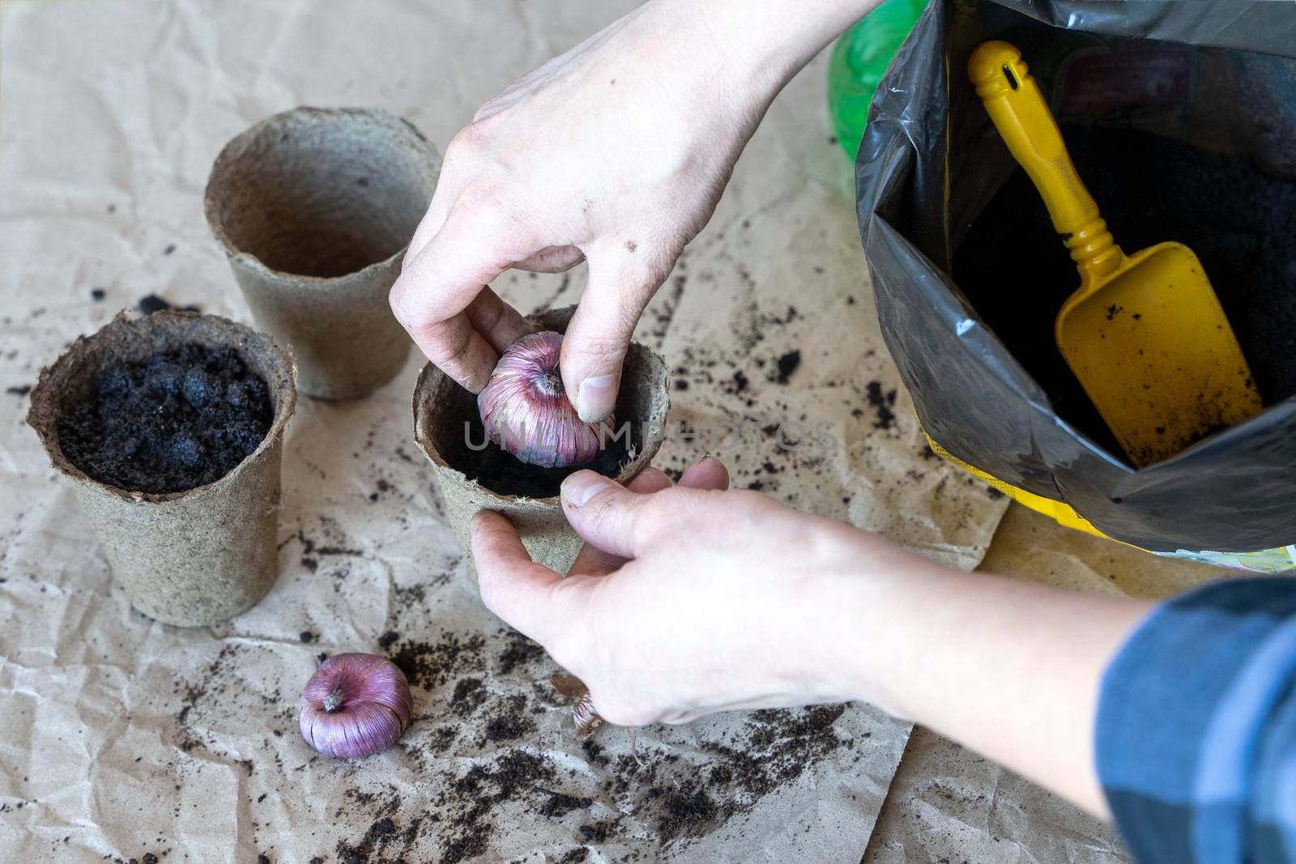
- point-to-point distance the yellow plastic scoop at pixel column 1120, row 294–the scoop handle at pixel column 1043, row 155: 8.7 cm.
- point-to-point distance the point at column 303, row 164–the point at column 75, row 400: 17.7 cm.
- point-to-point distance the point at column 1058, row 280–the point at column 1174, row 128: 8.9 cm.
